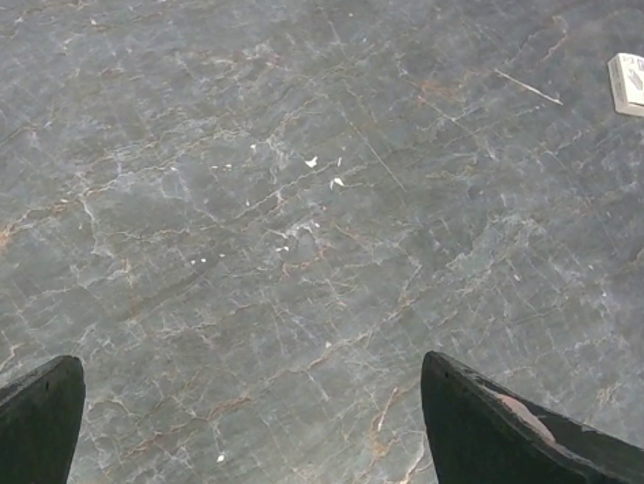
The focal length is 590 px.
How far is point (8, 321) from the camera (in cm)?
36.7
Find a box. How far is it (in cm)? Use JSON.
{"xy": [631, 81], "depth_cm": 53.3}
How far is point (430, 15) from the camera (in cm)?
52.3
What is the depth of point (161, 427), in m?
0.367
